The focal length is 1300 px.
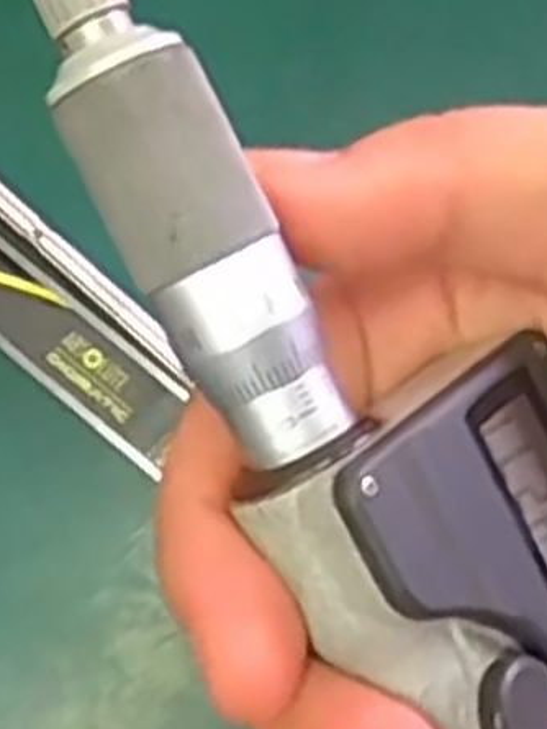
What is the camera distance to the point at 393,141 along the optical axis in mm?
158

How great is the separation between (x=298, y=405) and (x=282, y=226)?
0.071 ft

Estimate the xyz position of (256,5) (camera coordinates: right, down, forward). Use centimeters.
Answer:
(-0.4, -7.6, 27.3)

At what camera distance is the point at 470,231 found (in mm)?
158

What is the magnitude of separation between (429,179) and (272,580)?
0.167 feet

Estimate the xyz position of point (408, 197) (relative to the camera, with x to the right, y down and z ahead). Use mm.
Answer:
(16, -20, 156)

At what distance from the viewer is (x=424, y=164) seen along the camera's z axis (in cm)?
15.5

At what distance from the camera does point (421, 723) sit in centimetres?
14.8

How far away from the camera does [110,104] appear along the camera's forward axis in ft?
0.468

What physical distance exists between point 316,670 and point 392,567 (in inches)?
0.76

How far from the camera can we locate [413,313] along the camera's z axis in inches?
6.85

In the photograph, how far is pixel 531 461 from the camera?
0.532 feet

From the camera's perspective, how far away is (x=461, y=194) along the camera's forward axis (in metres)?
0.156

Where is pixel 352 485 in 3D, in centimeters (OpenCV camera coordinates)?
(0.9, 1.3, 14.1)

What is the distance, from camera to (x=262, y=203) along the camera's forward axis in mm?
153

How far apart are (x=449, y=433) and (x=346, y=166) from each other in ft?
0.113

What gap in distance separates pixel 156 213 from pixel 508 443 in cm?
5.3

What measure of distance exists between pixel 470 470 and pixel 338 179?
38 millimetres
